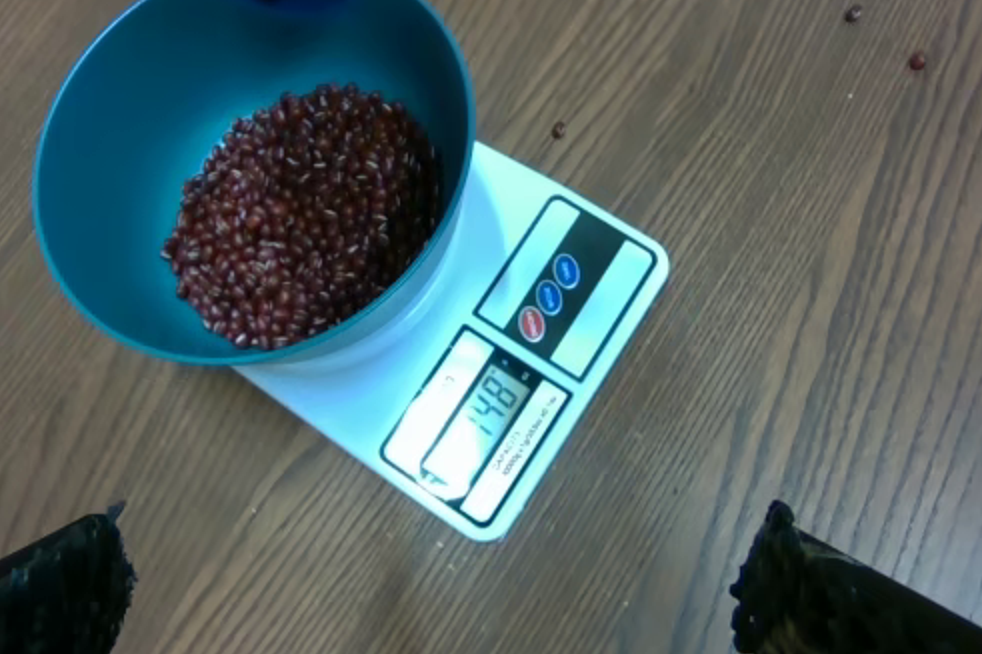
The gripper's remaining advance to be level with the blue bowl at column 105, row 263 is 167 millimetres.
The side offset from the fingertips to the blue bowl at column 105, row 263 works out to 134 millimetres left.
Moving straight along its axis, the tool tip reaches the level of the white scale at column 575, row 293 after 191 millimetres.
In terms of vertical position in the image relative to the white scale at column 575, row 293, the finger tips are further down.
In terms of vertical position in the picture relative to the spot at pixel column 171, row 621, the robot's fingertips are further up.
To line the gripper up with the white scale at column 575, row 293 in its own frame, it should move 56 millimetres right and 41 millimetres down.
